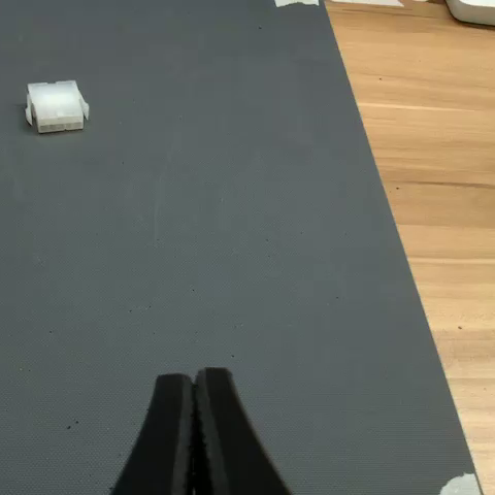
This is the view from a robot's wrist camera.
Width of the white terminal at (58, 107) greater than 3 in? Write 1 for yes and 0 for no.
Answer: 0
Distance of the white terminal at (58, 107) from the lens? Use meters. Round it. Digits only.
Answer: 0.31
